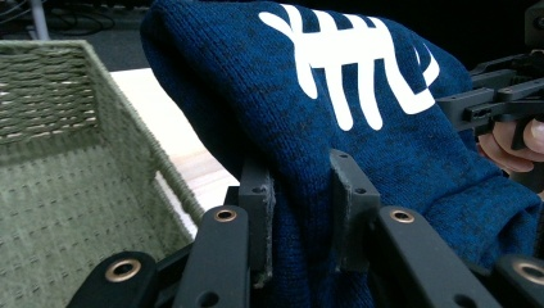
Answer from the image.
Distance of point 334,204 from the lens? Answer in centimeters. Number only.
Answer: 8.7
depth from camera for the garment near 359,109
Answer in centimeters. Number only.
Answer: 13.6
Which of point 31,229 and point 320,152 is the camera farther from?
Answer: point 31,229
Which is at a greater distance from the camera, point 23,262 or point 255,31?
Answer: point 23,262
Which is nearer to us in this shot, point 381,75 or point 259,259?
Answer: point 259,259
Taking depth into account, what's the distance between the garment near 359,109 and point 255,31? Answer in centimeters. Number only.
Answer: 6.8
